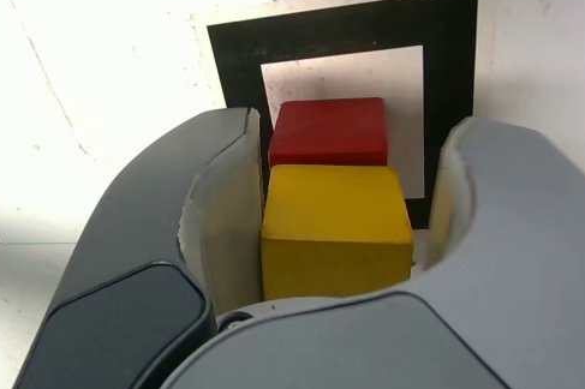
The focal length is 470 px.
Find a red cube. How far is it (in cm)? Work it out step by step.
Position in the image: (328, 131)
Opposite edges: (274, 131), (386, 131)
Size in pixels = 386 - 274 = 112 px
True size ≈ 3.9 cm
Depth = focal length * true size / size in pixels = 470 * 3.9 / 112 = 16.4 cm
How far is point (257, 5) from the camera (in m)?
0.17
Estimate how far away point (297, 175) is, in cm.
14.7
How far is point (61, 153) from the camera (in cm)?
23.0
